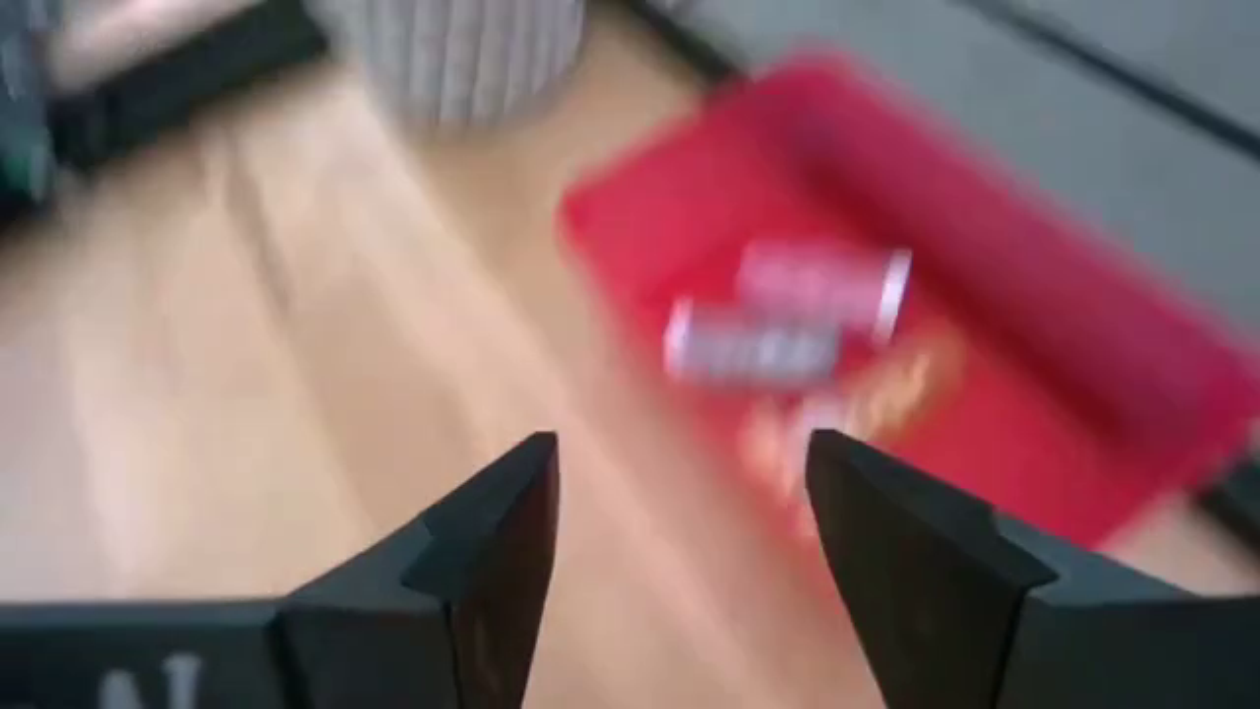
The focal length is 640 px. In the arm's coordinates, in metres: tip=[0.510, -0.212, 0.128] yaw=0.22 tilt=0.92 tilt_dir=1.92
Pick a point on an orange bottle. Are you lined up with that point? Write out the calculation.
Orange bottle: at (865, 412)
Where the gripper would land, going straight down: (718, 600)
Gap right in the image ≈ 0.056 m
Gap up in the image ≈ 0.059 m
Image right, in the arm's axes = (cos(yaw), sin(yaw)) = (cos(0.22), sin(0.22)) = (0.976, 0.218)
Image up, in the arm's axes = (-sin(yaw), cos(yaw)) = (-0.218, 0.976)
Move = gap right · image right + gap up · image up = 0.056 · (0.976, 0.218) + 0.059 · (-0.218, 0.976) = (0.042, 0.070) m
New position = tip + move = (0.510, -0.212) + (0.042, 0.070) = (0.552, -0.142) m
Length of the move = √(0.042² + 0.070²) = 0.082 m
Lined up (within 0.02 m)? 0.082 ≥ 0.02, so no
